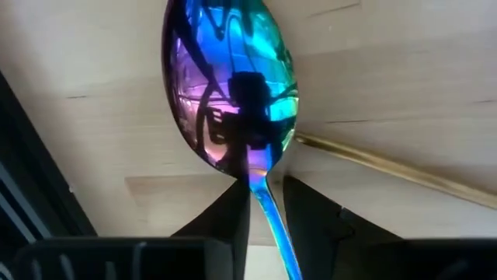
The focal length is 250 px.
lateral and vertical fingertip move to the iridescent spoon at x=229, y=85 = 1.6 centimetres to the left, 4.4 centimetres up
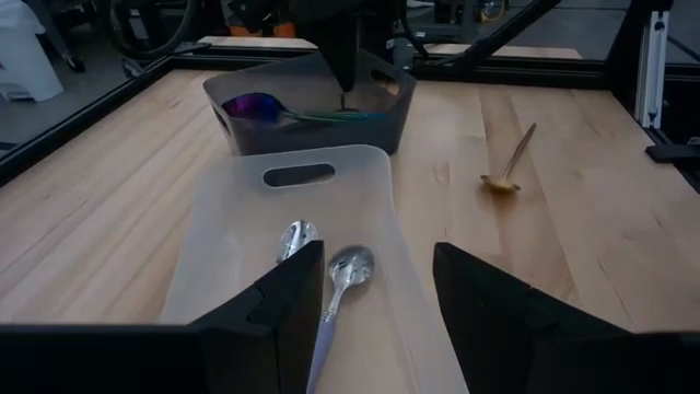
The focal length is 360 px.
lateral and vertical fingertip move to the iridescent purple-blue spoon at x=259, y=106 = 11.4 centimetres to the left, 1.9 centimetres up
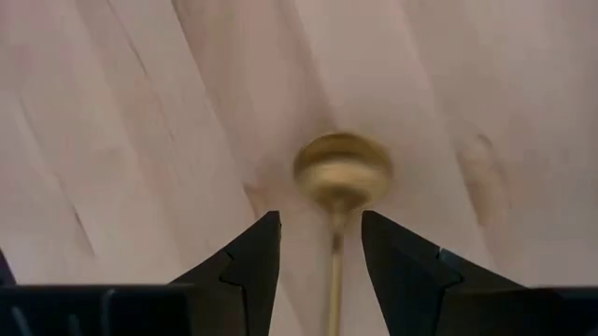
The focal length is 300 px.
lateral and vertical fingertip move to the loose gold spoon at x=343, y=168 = 0.9 centimetres to the right, 1.2 centimetres up
